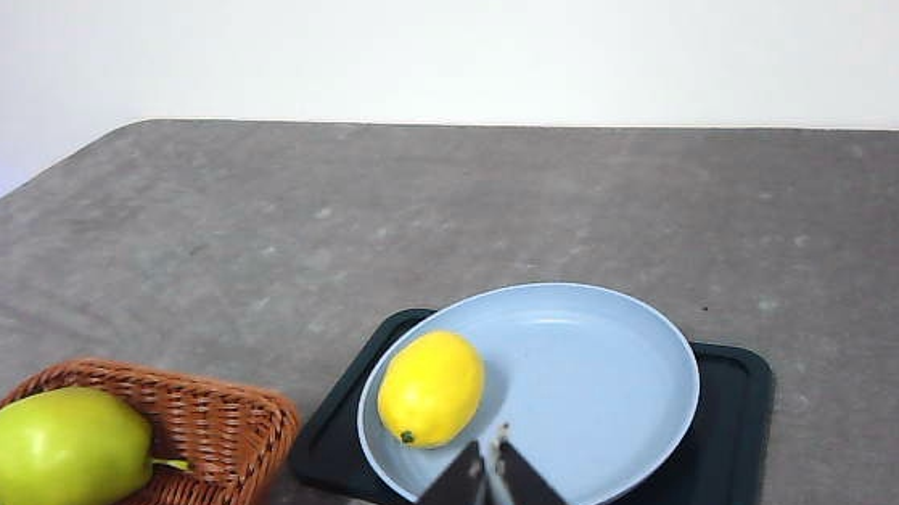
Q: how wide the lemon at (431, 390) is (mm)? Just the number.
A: 68
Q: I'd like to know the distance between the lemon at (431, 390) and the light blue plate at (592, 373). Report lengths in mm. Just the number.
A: 107
